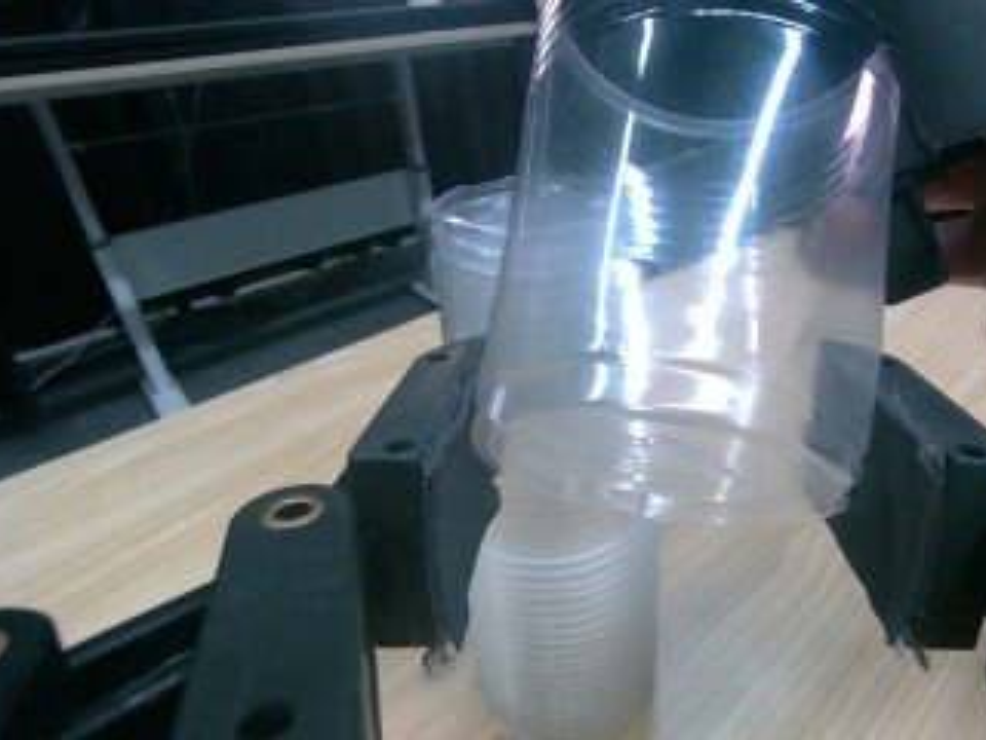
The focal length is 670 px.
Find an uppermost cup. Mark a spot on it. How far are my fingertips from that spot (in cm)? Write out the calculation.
Where the fingertips would meet: at (652, 409), depth ≈ 11.2 cm
Uppermost cup: at (679, 377), depth ≈ 7.2 cm
Ahead = object depth − fingertip depth = 7.2 − 11.2 = -4.0 cm
Right of the fingertips ≈ -0.1 cm
Down from the fingertips ≈ -0.6 cm
Total distance = √(ahead² + right² + down²) = √((-4.0)² + (-0.1)² + (-0.6)²) = 4.0 cm
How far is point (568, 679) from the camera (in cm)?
21.5
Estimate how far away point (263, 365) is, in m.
1.66
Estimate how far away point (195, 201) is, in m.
1.67
